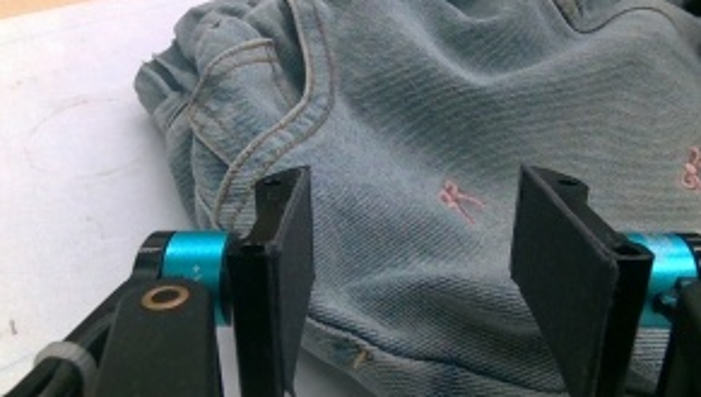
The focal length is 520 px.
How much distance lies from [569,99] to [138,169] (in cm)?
16.0

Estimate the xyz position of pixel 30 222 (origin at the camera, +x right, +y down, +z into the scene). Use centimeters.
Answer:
(-11.0, 0.8, 18.3)

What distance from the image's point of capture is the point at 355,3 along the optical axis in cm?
18.9

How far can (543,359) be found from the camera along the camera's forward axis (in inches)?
4.41

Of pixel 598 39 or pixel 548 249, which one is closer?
pixel 548 249

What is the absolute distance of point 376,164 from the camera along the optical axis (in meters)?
0.163

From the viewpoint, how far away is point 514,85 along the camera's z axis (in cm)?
17.5

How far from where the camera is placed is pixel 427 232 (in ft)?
0.467

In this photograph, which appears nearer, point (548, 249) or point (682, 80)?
point (548, 249)

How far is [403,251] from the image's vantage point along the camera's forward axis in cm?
13.8

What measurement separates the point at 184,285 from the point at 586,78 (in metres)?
0.156

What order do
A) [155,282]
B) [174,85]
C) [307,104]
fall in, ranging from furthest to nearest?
[174,85], [307,104], [155,282]

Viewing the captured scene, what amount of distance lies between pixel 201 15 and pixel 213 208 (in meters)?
0.087

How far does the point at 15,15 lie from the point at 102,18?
45 millimetres

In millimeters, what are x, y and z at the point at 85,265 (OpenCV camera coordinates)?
(-85, 22, 171)

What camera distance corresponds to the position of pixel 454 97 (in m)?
0.173

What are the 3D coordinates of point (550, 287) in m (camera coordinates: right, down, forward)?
(0.035, 0.016, 0.090)

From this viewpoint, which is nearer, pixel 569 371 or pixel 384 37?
pixel 569 371

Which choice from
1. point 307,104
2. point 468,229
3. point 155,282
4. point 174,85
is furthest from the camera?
point 174,85

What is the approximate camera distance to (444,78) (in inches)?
6.86

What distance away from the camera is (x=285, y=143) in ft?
0.534

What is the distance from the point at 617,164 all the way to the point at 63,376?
0.550ft

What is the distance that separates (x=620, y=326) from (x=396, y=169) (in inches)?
3.78
